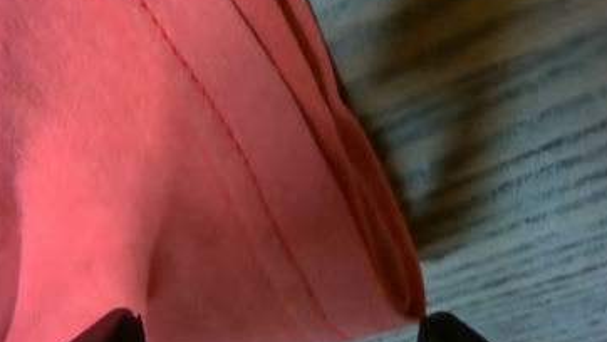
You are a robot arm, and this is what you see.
Along the viewing axis, pixel column 15, row 260 lies beyond pixel column 341, row 0 by 0.029 m.
Judging by eye, pixel column 7, row 66 is 0.094 m from the camera.
The Euclidean distance from pixel column 7, row 66 to pixel column 282, row 69 measures 0.050 m.
Of pixel column 158, row 310 and pixel column 282, row 69, the one nearer the lens is pixel column 282, row 69.
